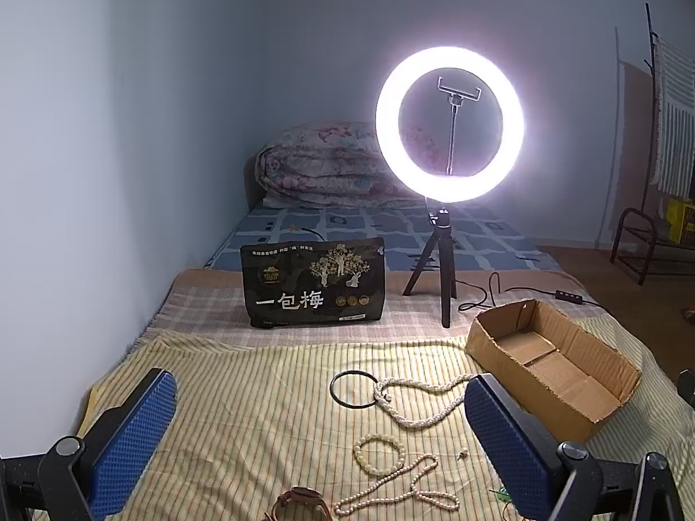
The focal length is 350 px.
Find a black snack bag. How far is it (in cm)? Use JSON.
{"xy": [307, 281], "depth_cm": 57.8}
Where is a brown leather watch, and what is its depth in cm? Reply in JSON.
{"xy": [301, 495], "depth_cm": 29.5}
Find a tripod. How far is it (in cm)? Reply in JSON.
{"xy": [439, 220], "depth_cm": 58.0}
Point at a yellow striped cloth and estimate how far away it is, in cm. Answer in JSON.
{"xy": [257, 426], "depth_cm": 39.4}
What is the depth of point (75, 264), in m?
0.40
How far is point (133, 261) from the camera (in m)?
0.56
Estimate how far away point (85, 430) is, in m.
0.35
